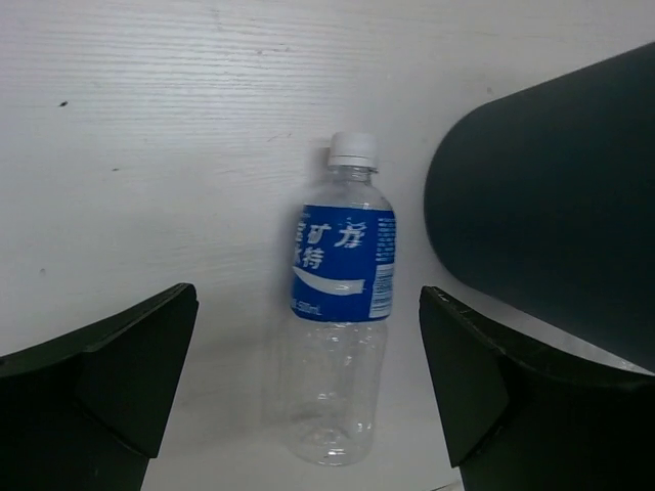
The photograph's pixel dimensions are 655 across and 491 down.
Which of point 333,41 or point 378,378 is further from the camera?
point 378,378

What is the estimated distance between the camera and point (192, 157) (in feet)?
0.83

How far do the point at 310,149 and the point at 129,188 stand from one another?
11.9 cm

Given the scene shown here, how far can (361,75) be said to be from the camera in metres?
0.28

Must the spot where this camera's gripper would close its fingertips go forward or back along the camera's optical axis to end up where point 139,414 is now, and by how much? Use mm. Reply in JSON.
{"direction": "back", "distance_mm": 44}

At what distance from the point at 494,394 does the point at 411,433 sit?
284 mm

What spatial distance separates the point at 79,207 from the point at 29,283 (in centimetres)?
5.4

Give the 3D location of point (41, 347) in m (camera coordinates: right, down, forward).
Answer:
(-0.062, 0.022, 0.089)

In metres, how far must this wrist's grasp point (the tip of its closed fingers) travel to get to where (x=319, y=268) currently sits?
0.08

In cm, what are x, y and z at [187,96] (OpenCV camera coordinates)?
(-8.2, -9.5, 24.7)

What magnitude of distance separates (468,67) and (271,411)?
0.30 m

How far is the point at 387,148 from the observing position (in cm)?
29.2

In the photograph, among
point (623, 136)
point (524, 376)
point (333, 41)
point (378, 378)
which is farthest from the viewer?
point (378, 378)

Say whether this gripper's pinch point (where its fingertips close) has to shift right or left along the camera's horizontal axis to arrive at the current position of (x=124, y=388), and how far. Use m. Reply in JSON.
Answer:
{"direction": "left", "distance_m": 0.043}

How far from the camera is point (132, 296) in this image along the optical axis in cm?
25.5

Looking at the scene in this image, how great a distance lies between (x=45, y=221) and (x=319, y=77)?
0.19 meters

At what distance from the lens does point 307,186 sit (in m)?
0.28

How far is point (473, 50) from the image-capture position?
301mm

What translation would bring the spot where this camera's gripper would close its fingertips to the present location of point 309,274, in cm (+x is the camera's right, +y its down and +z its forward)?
(-0.1, -0.2, 8.7)

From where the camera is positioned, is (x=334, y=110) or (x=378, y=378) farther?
(x=378, y=378)

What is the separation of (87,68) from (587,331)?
0.31 meters

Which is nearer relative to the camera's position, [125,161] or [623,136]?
[623,136]

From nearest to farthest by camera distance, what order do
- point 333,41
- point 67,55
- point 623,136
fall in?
point 623,136, point 67,55, point 333,41

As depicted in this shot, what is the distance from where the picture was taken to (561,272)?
195mm

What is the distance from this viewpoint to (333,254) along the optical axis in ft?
0.76

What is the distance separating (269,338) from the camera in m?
0.29

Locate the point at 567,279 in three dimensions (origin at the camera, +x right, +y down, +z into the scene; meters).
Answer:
(0.120, 0.015, 0.193)
